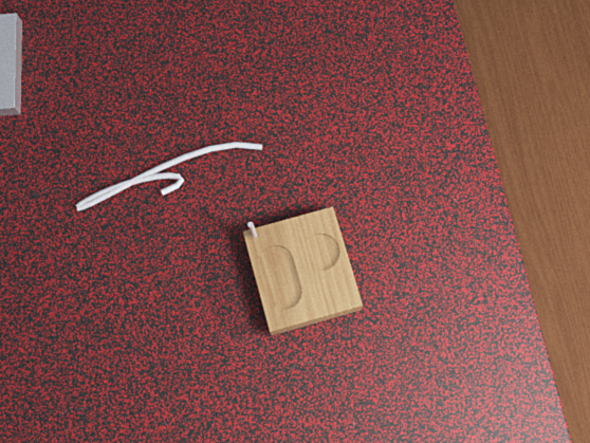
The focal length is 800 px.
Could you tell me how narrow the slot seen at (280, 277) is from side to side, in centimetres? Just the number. 3.7
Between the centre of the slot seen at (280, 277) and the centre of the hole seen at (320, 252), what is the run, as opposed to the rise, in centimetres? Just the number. 4.9
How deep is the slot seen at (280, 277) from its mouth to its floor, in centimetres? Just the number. 0.4
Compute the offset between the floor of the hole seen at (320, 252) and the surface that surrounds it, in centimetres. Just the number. 0.3
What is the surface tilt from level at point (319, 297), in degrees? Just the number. 0
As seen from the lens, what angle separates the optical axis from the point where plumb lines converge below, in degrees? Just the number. 16
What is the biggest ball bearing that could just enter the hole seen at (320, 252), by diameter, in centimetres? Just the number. 4.0
